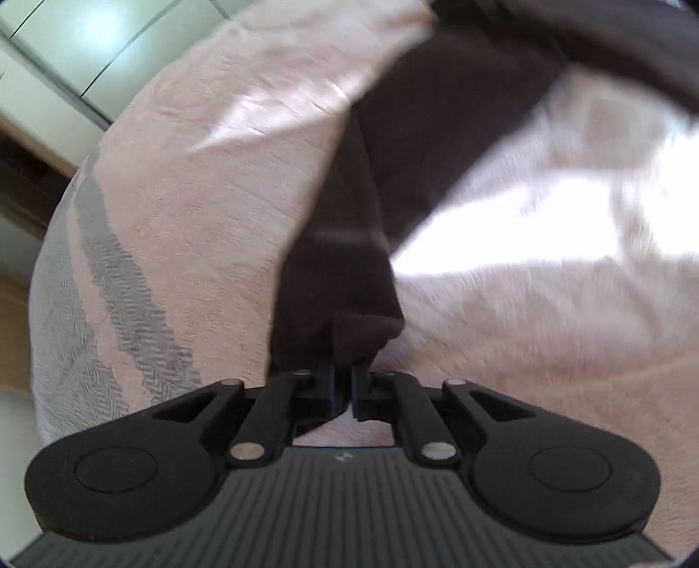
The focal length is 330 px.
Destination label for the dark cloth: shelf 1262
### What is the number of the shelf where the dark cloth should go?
The dark cloth should go on shelf 1262.

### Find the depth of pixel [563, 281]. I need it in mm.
Approx. 142 mm

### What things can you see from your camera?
Gripper, dark cloth, pink cover, tiled floor

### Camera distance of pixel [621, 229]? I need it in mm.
Approx. 136 mm

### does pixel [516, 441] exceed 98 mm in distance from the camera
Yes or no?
No

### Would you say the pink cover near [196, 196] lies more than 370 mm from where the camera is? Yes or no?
No

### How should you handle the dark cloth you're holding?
Grip it firmly enough that it doesn't slip, and pull it slowly so it doesn't snag or bunch up.

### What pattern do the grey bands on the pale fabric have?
They have a woven zigzag pattern that looks like herringbone.

